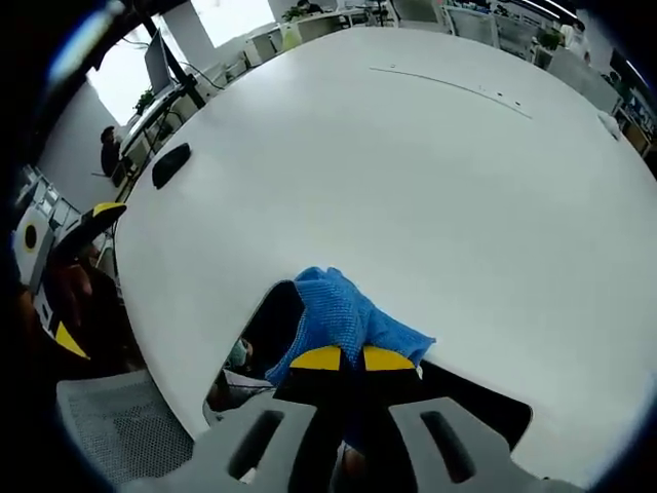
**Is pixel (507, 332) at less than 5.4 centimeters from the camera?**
No

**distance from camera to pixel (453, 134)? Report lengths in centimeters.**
19.5 centimeters

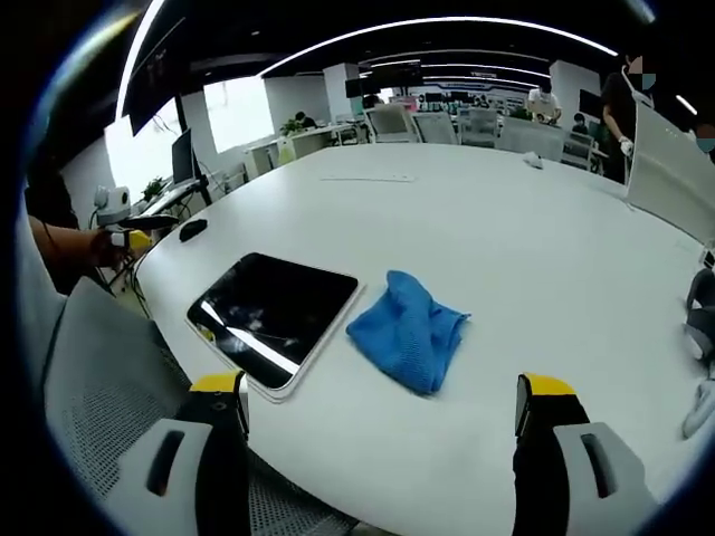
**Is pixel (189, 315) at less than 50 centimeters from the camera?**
Yes

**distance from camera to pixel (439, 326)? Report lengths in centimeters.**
20.2 centimeters

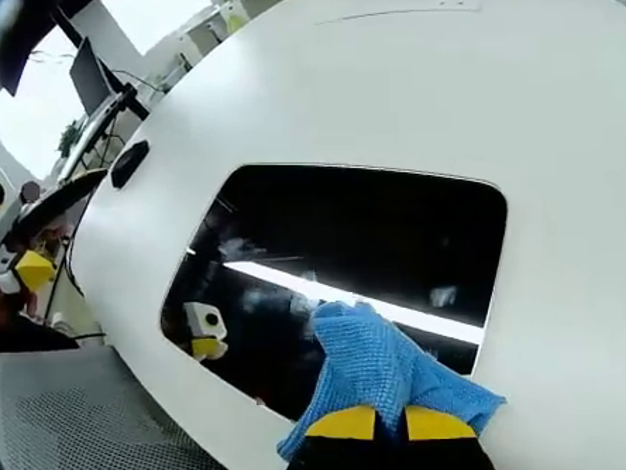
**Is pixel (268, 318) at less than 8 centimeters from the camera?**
No

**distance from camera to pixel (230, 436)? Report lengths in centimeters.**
14.6 centimeters

